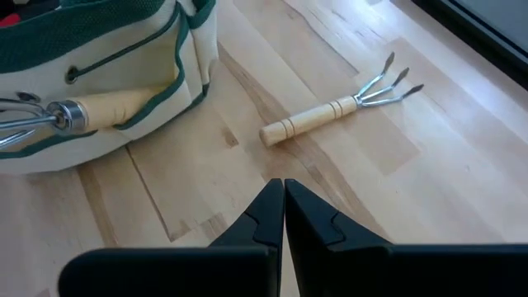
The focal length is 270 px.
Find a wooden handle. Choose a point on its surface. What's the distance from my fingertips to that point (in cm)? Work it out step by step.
Where the fingertips would meet: pixel (289, 191), depth ≈ 10.9 cm
Wooden handle: pixel (285, 129), depth ≈ 22.1 cm
Forward = object depth - fingertip depth = 22.1 - 10.9 = 11.2 cm
Right of the fingertips ≈ 0.7 cm
Down from the fingertips ≈ -3.3 cm
Distance = √(forward² + right² + down²) = √(11.2² + 0.7² + (-3.3)²) = 11.7 cm
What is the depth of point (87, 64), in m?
0.151
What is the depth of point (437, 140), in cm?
23.8
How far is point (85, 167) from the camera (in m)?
0.226
